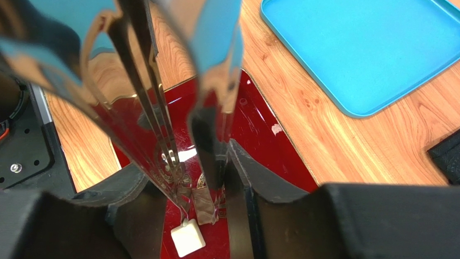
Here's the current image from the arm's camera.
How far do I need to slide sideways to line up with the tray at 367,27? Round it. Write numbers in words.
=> Twenty-one centimetres to the right
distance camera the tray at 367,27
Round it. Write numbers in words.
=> Thirty-two centimetres
